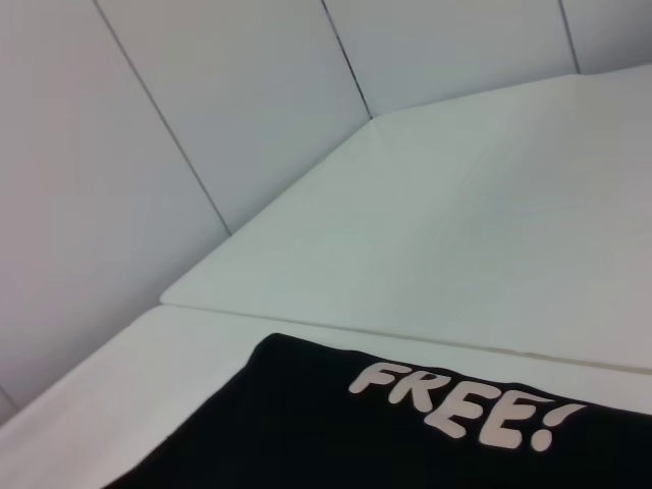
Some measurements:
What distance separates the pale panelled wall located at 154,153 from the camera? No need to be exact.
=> I'd say 94 centimeters.
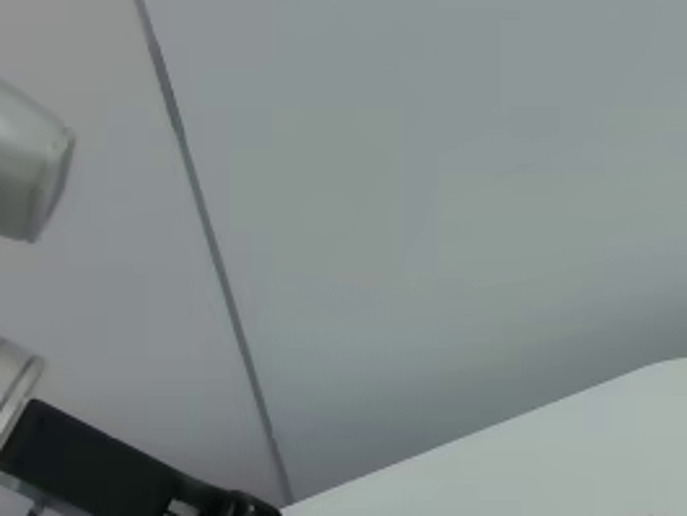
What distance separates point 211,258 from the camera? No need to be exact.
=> I'd say 81 centimeters.
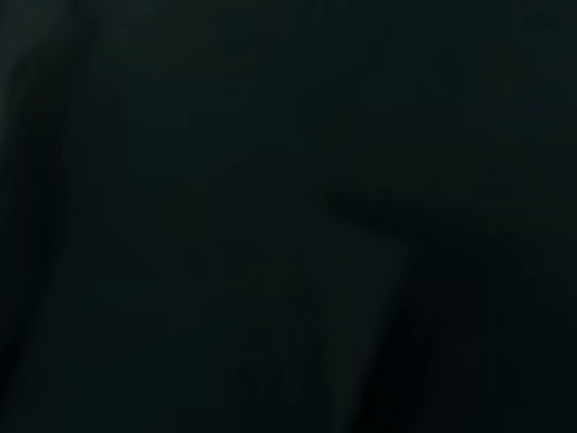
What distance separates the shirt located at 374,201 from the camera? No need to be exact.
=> I'd say 36 centimeters.
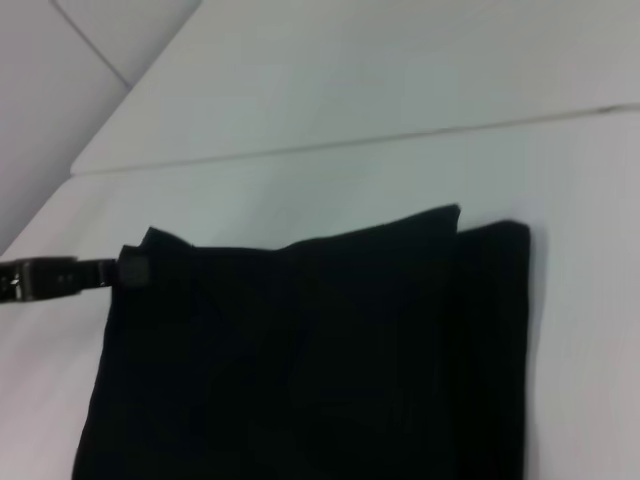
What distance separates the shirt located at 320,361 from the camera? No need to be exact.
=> I'd say 36 centimeters.
